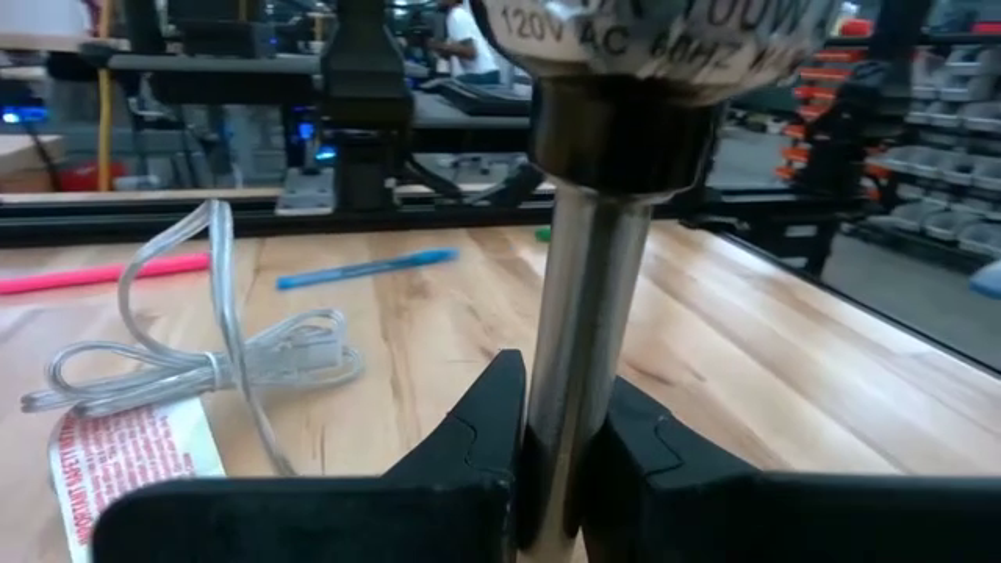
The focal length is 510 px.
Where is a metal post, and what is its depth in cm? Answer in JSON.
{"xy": [599, 221], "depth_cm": 6.2}
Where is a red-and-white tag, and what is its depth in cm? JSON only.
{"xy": [133, 448], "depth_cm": 20.4}
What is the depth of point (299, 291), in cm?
34.2
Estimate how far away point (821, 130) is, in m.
0.619
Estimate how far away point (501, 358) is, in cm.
9.8
